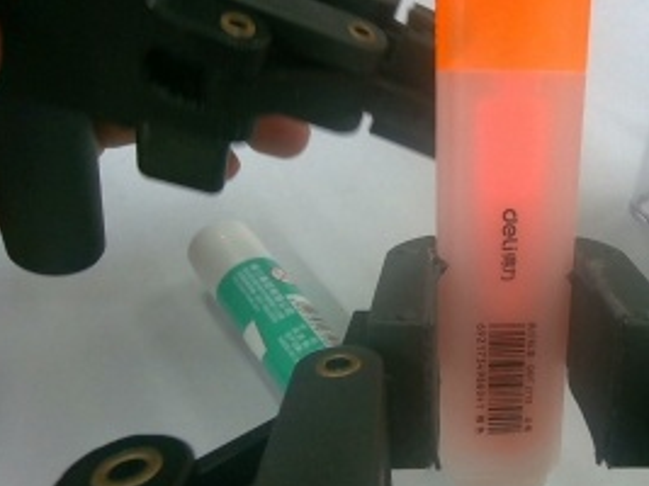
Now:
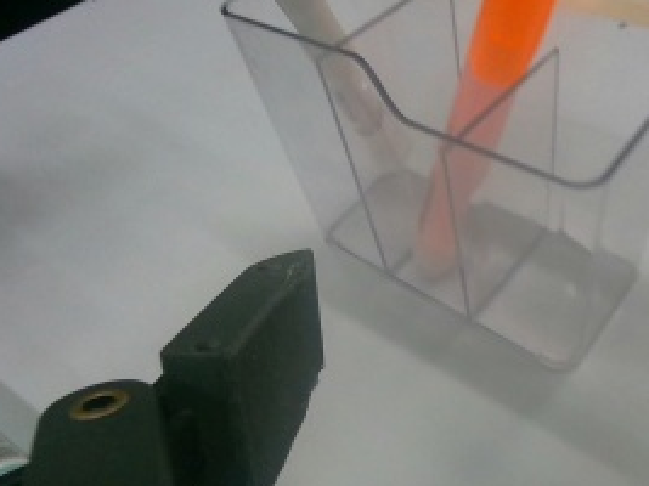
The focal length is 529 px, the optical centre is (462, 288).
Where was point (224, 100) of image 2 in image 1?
hidden
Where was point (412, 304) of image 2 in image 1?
out of view
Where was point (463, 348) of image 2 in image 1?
out of view
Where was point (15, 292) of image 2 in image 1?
[320, 182]
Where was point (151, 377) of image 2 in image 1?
hidden
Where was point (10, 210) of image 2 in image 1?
hidden
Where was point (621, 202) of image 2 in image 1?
out of view
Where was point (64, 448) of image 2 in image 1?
on the gripper
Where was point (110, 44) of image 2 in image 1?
out of view
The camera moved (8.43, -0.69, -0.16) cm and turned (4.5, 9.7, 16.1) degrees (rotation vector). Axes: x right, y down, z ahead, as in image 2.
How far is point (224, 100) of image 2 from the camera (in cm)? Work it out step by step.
Same point in image 1: hidden, so can't triangulate
Estimated depth: about 31.3 cm
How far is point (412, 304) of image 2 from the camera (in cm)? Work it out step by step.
Same point in image 1: out of view, so can't triangulate
Estimated depth: about 20.9 cm
